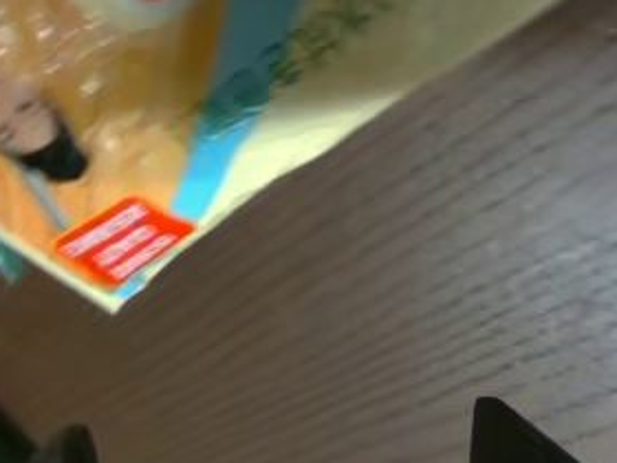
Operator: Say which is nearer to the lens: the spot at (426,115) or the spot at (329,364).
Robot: spot at (426,115)
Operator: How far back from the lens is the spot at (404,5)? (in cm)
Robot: 10.1
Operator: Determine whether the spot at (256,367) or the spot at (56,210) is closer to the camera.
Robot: spot at (56,210)
